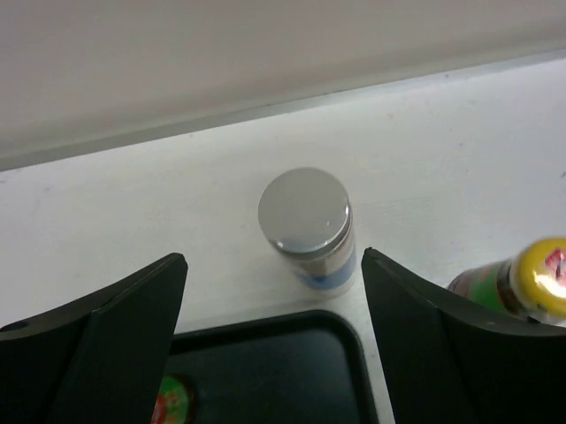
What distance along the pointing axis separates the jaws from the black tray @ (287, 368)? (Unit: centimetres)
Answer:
Something like 1.5 cm.
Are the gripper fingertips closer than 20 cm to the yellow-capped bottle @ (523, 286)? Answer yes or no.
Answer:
Yes.
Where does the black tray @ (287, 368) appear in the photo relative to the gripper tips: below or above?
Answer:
In the photo, the black tray @ (287, 368) is below the gripper tips.
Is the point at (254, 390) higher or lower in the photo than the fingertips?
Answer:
In the photo, the point at (254, 390) appears lower than the fingertips.
